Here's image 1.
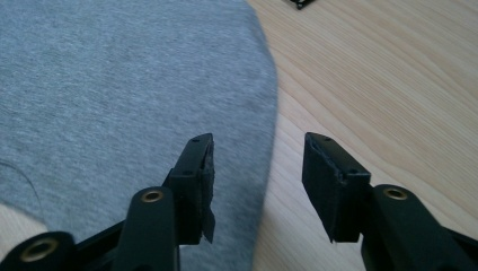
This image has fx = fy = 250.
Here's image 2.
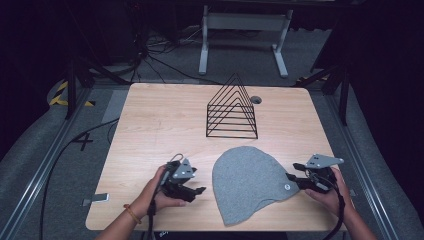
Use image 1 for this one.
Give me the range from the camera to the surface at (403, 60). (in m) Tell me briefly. Maybe 0.197 meters.
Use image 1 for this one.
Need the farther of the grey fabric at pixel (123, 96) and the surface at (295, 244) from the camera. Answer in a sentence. It would be the grey fabric at pixel (123, 96).
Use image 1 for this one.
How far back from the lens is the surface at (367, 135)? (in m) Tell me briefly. About 0.160 meters.
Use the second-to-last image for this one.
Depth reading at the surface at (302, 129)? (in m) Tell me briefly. About 0.158 meters from the camera.
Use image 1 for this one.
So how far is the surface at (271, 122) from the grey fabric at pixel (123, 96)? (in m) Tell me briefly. 0.097 meters
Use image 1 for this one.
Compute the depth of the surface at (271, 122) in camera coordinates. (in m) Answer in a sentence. Its depth is about 0.157 meters.
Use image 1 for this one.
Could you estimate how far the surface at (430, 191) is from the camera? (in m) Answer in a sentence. It's about 0.146 meters away.
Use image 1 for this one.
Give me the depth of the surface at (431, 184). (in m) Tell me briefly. Looks like 0.148 meters.
